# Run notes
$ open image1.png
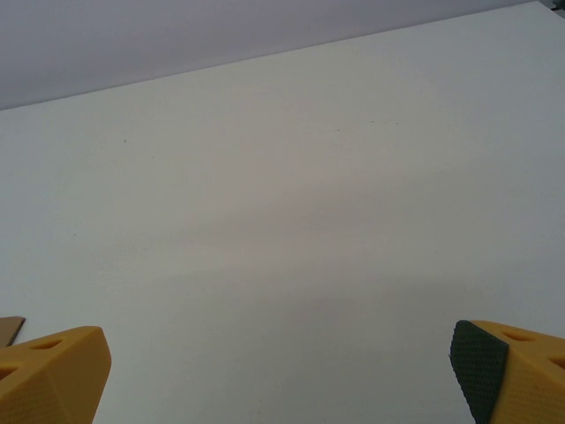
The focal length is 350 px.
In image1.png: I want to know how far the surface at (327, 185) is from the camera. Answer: 9.0 inches.
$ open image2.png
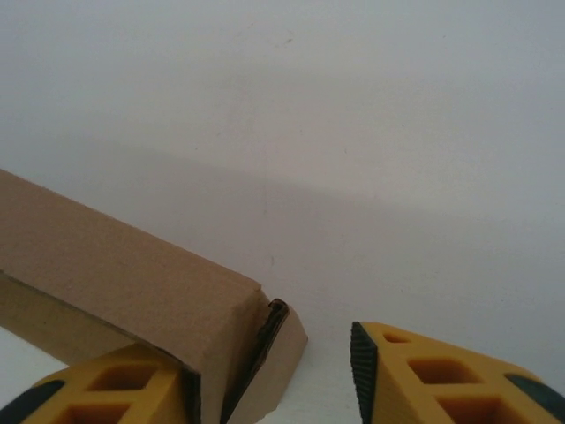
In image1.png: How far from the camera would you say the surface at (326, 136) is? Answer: 10.3 inches.
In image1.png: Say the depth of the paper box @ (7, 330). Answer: 7.6 inches.
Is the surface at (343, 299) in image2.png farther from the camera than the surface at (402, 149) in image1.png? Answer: No.
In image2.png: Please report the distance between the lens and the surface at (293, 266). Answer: 8.0 inches.
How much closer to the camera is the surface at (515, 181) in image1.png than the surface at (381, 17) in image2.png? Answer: 2.7 inches.
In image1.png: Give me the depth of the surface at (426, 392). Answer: 5.6 inches.
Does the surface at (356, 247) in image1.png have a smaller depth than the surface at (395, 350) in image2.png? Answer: No.
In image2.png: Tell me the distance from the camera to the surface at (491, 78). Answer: 9.5 inches.
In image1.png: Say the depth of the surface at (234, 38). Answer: 16.0 inches.
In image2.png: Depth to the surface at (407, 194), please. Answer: 8.4 inches.
